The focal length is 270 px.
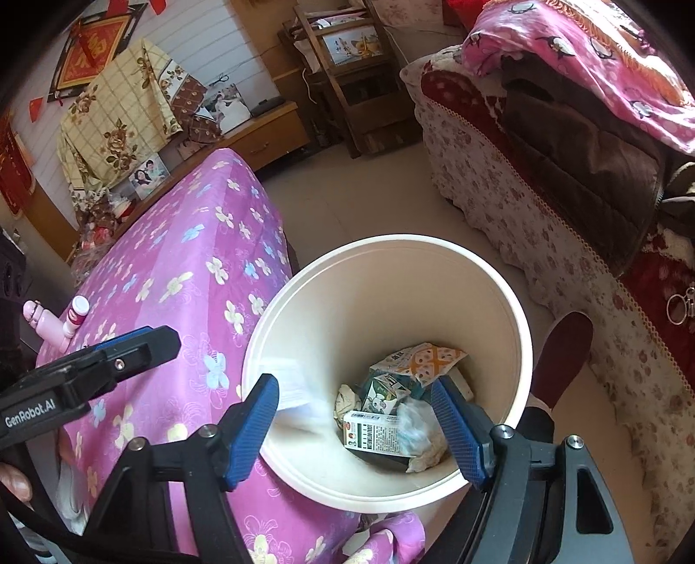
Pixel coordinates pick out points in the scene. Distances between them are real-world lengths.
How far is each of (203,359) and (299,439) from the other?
137mm

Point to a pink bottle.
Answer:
(41,323)

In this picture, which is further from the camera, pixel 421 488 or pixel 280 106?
pixel 280 106

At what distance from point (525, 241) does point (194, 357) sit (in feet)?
1.888

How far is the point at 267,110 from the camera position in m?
1.162

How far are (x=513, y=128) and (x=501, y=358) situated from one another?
327 millimetres

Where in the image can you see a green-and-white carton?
(375,434)

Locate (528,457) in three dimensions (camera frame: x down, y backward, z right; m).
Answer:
(0.044, -0.056, 0.052)

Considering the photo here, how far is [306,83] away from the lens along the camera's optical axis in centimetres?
114.1

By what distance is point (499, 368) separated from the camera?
0.768 feet

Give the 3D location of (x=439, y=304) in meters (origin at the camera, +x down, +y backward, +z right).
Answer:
(-0.002, -0.314, 0.106)

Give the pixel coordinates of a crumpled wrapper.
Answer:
(419, 429)

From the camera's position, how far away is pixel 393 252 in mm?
284

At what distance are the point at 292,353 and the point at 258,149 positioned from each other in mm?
1308

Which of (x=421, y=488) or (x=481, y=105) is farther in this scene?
(x=481, y=105)

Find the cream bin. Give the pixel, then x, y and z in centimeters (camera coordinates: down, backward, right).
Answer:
[516, 313], at (0.6, -18.5, 13.2)

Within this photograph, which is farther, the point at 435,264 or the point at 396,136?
the point at 396,136

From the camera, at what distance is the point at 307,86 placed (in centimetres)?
116.2

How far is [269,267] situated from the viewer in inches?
18.75

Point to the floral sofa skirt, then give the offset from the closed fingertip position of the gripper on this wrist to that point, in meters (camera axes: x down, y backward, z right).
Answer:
(521, 226), offset (-0.196, -0.310, 0.337)

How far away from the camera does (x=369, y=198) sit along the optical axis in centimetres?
98.0

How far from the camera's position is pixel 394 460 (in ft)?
1.086

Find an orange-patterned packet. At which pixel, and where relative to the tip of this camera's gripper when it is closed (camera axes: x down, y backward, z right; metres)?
[423, 357], offset (0.037, -0.238, 0.101)
